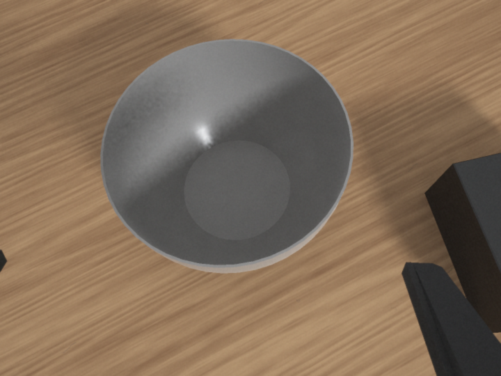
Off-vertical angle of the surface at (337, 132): 7°
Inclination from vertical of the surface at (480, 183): 90°
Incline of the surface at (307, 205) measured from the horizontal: 52°
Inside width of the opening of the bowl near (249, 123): 4.2 inches
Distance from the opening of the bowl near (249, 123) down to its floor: 2.2 inches
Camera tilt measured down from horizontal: 69°
